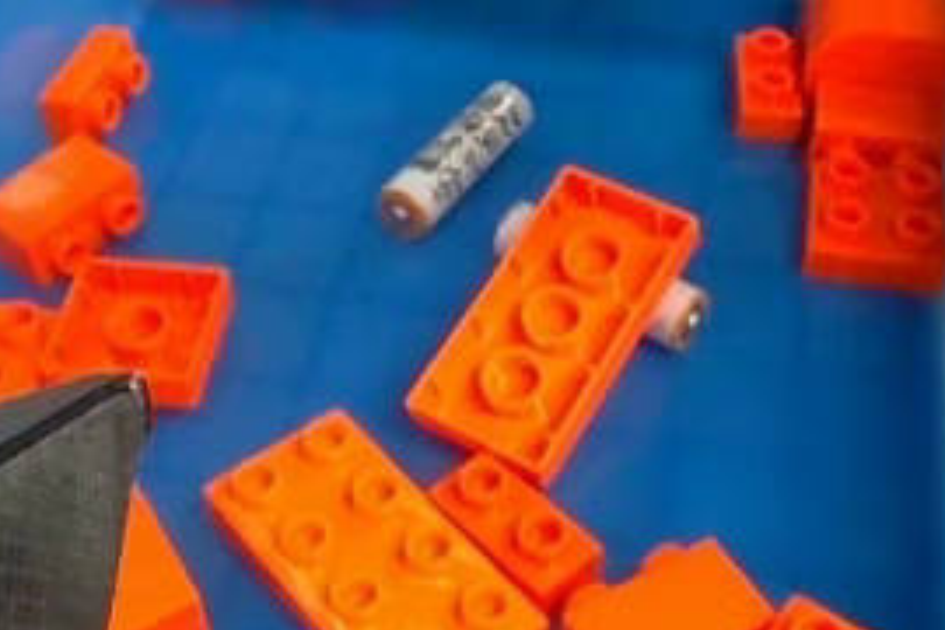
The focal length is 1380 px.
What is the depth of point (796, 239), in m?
0.304
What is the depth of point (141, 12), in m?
0.362
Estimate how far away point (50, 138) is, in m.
0.324
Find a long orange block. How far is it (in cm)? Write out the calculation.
Position in the image: (554, 316)
Opposite edges: (491, 278), (624, 363)
Span in pixels = √((624 − 491)² + (363 − 278)²) = 158 px
True span ≈ 3.2 cm
Depth = focal length × true span / span in pixels = 1380 × 3.2 / 158 = 27.9 cm
